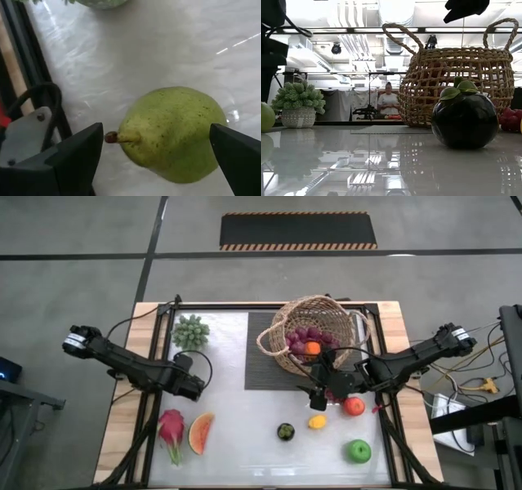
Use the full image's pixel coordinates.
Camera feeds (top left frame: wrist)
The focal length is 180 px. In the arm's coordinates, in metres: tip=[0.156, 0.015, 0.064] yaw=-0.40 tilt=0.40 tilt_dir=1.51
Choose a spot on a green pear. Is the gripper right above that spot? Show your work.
Green pear: at (175, 133)
Spot straight below the gripper: (157, 130)
Gap right in the image ≈ 0.010 m
Gap up in the image ≈ -0.001 m
Image right, in the arm's axes = (cos(yaw), sin(yaw)) = (cos(-0.40), sin(-0.40)) = (0.921, -0.389)
Image up, in the arm's axes = (-sin(yaw), cos(yaw)) = (0.389, 0.921)
Move = gap right * image right + gap up * image up = 0.010 * (0.921, -0.389) + (-0.001) * (0.389, 0.921) = (0.009, -0.005) m
Goal = tip + move = (0.156, 0.015) + (0.009, -0.005) = (0.165, 0.010) m
Distance to move = sqrt(0.009^2 + (-0.005)^2) = 0.010 m
Lined up (within 0.02 m)? 0.010 < 0.02, so yes
